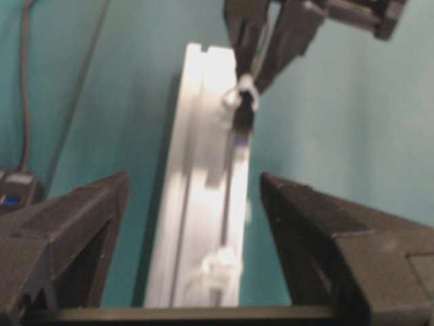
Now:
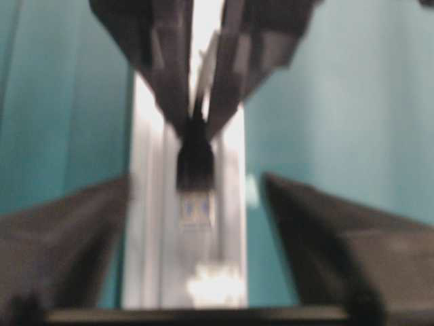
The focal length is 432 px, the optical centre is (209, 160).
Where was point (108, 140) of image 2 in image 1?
[147, 165]
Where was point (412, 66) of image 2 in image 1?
[374, 146]
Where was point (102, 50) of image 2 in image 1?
[150, 100]
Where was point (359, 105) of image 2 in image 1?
[333, 167]
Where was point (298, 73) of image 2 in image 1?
[292, 138]
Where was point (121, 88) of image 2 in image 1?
[161, 129]
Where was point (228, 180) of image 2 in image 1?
[235, 203]
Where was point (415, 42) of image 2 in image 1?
[377, 129]
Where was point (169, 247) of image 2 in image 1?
[187, 245]
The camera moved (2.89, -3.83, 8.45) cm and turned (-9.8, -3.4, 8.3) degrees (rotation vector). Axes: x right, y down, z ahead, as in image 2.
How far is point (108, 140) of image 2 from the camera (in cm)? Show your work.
Match in image 1: (147, 165)
Lens distortion: small
Without the rotation = (147, 165) rotated by (9.8, 3.4, -8.3) degrees = (168, 98)
Shift in x = 168 - 108 = 60 px
Pixels from centre = 168 - 209 = -41 px
Depth = (focal length · move right - pixels from centre · move ahead) / shift = (432 · 2.89 - (-41) · 8.45) / 60 = (1248.48 - (-346.45)) / 60 = 1594.93 / 60 = 26.6 cm
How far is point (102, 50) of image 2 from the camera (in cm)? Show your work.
Match in image 1: (150, 100)
Lens distortion: small
Without the rotation = (150, 100) rotated by (9.8, 3.4, -8.3) degrees = (160, 31)
Shift in x = 160 - 102 = 58 px
Pixels from centre = 160 - 209 = -49 px
Depth = (focal length · move right - pixels from centre · move ahead) / shift = (432 · 2.89 - (-49) · 8.45) / 58 = (1248.48 - (-414.05)) / 58 = 1662.53 / 58 = 28.7 cm
